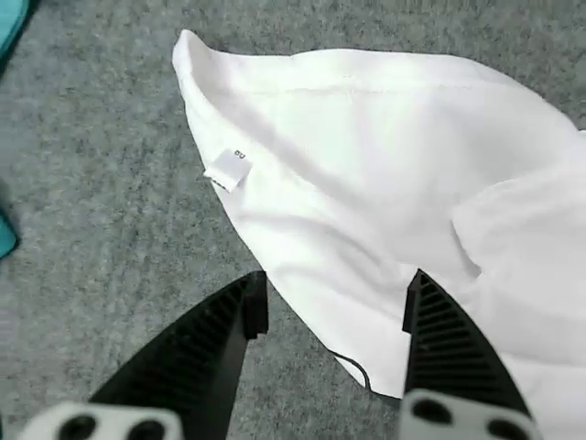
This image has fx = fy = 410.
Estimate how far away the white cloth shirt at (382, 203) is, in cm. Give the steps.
Real size ≈ 15.5 cm
Edges: (365, 385), (397, 54)
Apparent size = √((397 - 365)² + (385 - 54)²) = 333 px
Depth = focal length · real size / apparent size = 410 · 15.5 / 333 = 19.1 cm
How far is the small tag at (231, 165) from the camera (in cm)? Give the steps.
Real size ≈ 1.8 cm
Edges: (216, 183), (243, 153)
Apparent size = √((243 - 216)² + (183 - 153)²) = 40 px
Depth = focal length · real size / apparent size = 410 · 1.8 / 40 = 18.4 cm
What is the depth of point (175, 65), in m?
0.191
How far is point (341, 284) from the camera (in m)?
0.182
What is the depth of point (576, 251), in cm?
18.9
